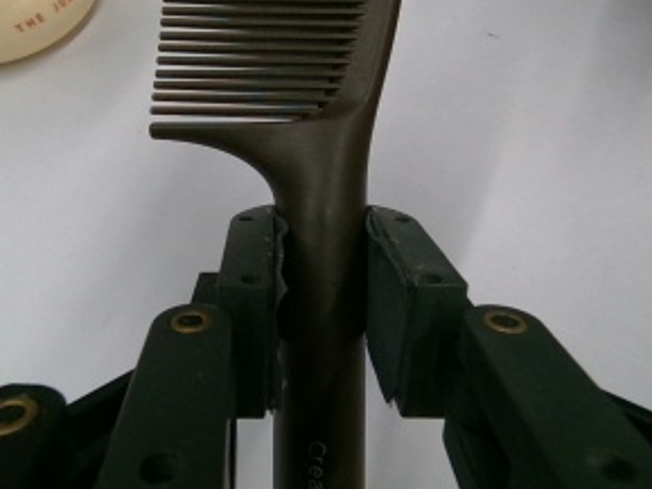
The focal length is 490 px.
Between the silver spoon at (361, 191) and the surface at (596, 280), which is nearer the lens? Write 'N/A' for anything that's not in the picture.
N/A
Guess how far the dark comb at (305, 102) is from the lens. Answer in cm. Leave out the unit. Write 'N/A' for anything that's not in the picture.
9.1
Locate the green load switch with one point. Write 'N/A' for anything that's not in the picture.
N/A
